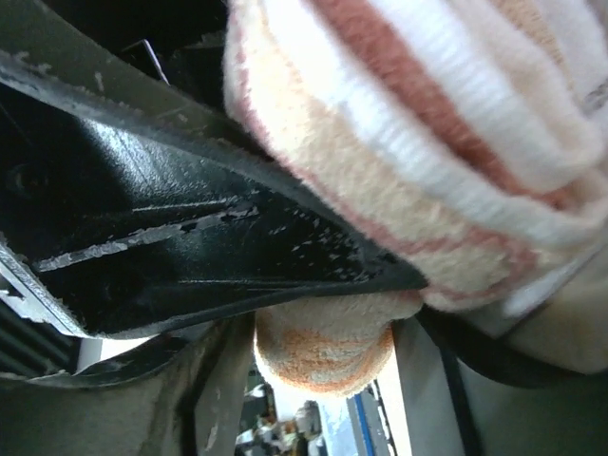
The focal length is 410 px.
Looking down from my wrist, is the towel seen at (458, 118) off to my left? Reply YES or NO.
NO
